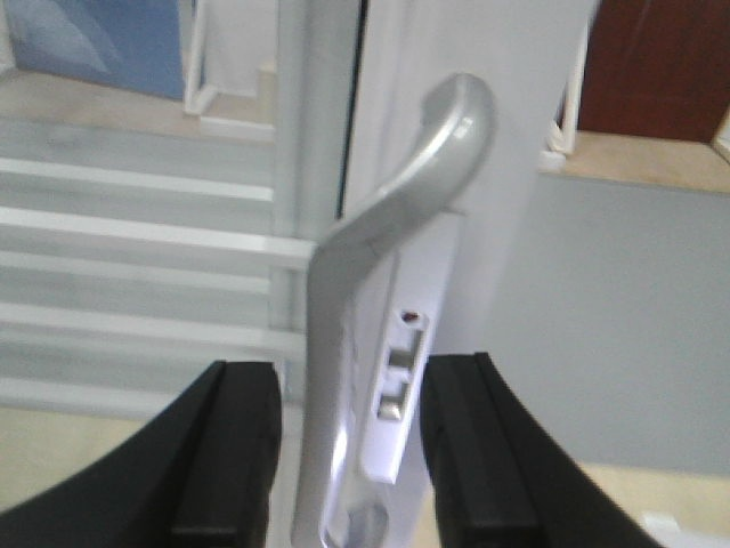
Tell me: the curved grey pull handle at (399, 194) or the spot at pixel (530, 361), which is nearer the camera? the curved grey pull handle at (399, 194)
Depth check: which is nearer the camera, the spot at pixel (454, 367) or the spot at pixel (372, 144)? the spot at pixel (454, 367)
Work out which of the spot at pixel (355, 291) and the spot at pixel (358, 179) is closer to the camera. the spot at pixel (355, 291)
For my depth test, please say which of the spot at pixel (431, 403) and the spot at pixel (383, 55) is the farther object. the spot at pixel (383, 55)
